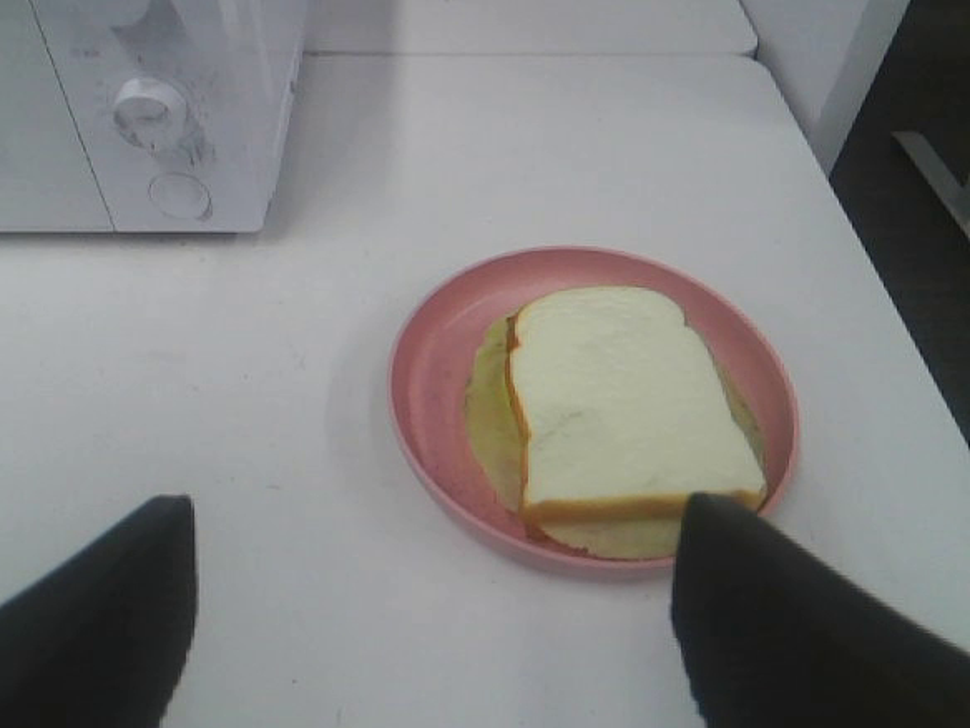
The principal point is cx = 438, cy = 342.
**Question:** Quick one: the round button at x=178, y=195 relative to the gripper fingertips, in inches, axes x right, y down, z forward?
**Answer:** (-6.1, -4.6, 14.9)

